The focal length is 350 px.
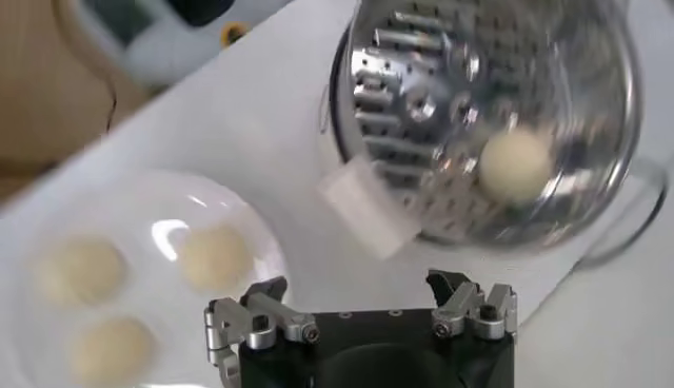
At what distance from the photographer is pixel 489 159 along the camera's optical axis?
0.363m

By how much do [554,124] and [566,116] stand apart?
1.7cm

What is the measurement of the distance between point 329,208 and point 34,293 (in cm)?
37.0

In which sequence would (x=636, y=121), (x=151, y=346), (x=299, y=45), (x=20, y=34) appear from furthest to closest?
(x=20, y=34) → (x=299, y=45) → (x=151, y=346) → (x=636, y=121)

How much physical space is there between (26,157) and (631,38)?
138.7 centimetres

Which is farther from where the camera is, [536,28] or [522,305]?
[522,305]

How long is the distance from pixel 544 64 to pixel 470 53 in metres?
0.097

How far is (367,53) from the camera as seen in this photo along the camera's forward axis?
352 millimetres

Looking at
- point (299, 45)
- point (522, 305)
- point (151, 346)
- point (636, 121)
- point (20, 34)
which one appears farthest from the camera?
point (20, 34)

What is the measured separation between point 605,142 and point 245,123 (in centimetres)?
42.1

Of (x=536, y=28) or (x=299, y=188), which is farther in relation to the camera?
(x=299, y=188)

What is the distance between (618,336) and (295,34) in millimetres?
650

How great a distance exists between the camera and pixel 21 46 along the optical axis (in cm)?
101.9

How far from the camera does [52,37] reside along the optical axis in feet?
3.401

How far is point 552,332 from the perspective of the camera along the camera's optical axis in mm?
519

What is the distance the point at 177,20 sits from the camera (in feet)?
2.941

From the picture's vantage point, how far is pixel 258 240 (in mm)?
453

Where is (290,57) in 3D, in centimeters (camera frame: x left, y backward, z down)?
(7.0, -48.7, -20.1)

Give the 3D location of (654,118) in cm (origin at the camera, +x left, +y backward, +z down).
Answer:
(-55.9, -61.1, -14.6)

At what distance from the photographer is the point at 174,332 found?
0.438 meters

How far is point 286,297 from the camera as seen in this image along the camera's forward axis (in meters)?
0.475

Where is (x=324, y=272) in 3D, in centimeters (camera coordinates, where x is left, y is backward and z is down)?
(2.1, -49.1, 10.1)

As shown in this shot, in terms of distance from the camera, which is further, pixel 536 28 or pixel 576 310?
pixel 576 310
